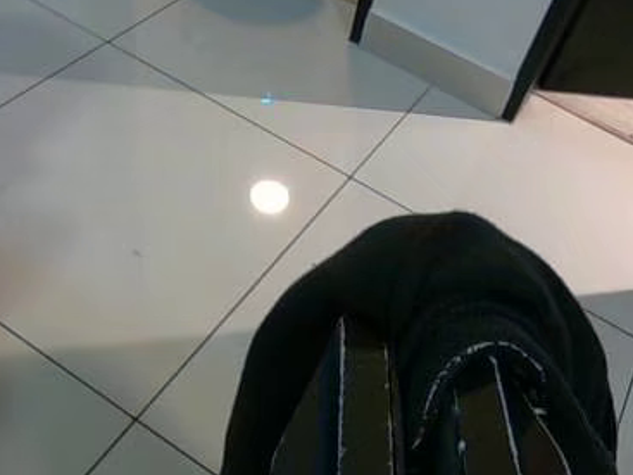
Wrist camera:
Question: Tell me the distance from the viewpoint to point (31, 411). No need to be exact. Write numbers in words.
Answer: Eighty-eight centimetres.

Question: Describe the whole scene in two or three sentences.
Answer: A piece of dark fabric bulges around the gripper's jaws at the lower right, above a floor of pale, glossy tiles with thin dark grout lines. A round light reflects brightly off the floor, and a pale structure with dark edges stands at the upper right.

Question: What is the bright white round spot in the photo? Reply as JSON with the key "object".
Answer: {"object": "reflection of a light"}

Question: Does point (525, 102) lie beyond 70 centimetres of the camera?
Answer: Yep.

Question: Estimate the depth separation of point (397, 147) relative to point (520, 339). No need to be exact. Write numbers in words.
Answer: One hundred eighteen centimetres.

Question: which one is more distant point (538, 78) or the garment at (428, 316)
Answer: Point (538, 78).

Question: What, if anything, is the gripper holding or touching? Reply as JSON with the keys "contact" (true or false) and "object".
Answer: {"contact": true, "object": "dark cloth"}

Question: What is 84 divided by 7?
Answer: 84 divided by 7 is 12.

